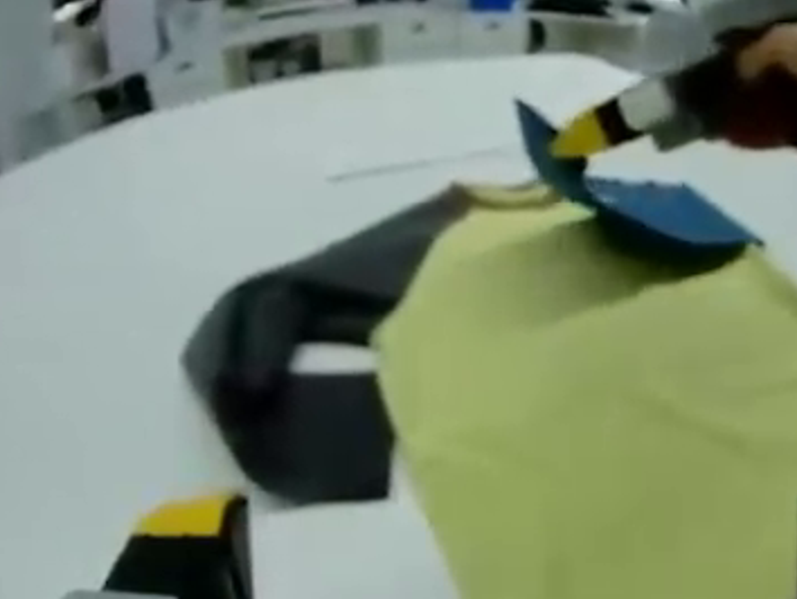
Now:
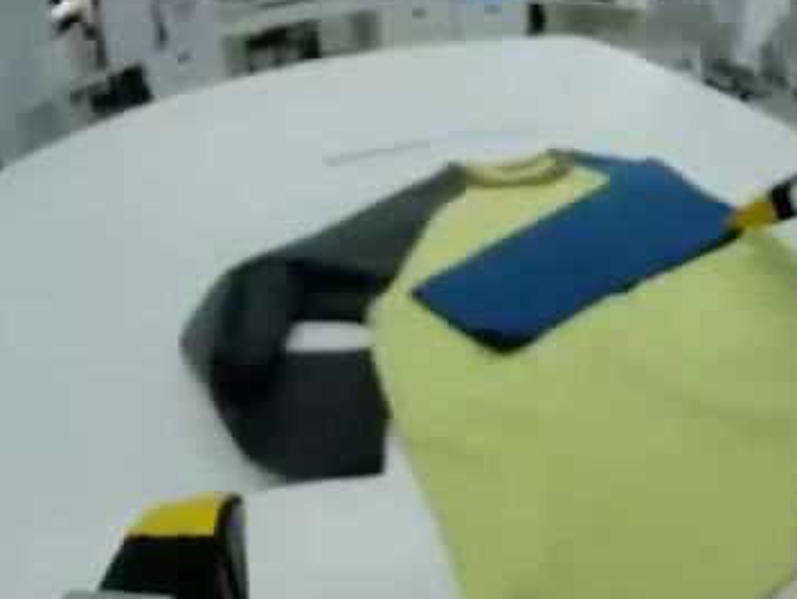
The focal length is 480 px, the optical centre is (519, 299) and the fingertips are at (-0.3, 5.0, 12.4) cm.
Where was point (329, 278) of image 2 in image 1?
[334, 299]
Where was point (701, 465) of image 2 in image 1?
[701, 488]
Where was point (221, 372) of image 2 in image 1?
[225, 393]
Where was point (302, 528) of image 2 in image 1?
[309, 548]
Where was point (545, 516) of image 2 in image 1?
[549, 538]
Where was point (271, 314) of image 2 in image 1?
[275, 334]
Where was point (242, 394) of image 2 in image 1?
[246, 417]
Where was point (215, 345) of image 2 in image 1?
[218, 365]
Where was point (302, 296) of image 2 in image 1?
[307, 317]
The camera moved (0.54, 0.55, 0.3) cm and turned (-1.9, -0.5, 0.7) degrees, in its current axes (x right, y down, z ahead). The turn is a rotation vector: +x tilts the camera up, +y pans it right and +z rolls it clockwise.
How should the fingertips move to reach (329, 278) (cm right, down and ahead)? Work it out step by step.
Same point in image 1: (334, 299)
Lens distortion: small
Without the rotation = (334, 299) rotated by (1.9, 0.5, -0.7) degrees = (339, 285)
Disparity in x = 339 − 329 = 10 px
Pixels from centre = 339 − 519 = -180 px
Depth = (focal length × move right − pixels from centre × move ahead) / disparity = (480 × 0.54 − (-180) × 0.3) / 10 = (259.2 − (-54)) / 10 = 313.2 / 10 = 31.3 cm
Right of the camera ≈ -13.1 cm
Down from the camera ≈ -1.4 cm
Offset = (right, down, depth) − fingertips = (-13.1, -1.4, 31.3) − (-0.3, 5.0, 12.4) = (-12.8, -6.4, 18.9) cm
Between the fingers? no
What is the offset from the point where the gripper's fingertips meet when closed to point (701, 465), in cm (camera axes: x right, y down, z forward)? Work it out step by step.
Same point in image 1: (701, 488)
Lens distortion: too large to triangulate
Estimated depth ≈ 23.0 cm
Right of the camera ≈ 9.6 cm
Down from the camera ≈ 8.8 cm
Offset = (right, down, depth) − fingertips = (9.6, 8.8, 23.0) − (-0.3, 5.0, 12.4) = (9.9, 3.8, 10.6) cm
Between the fingers? no
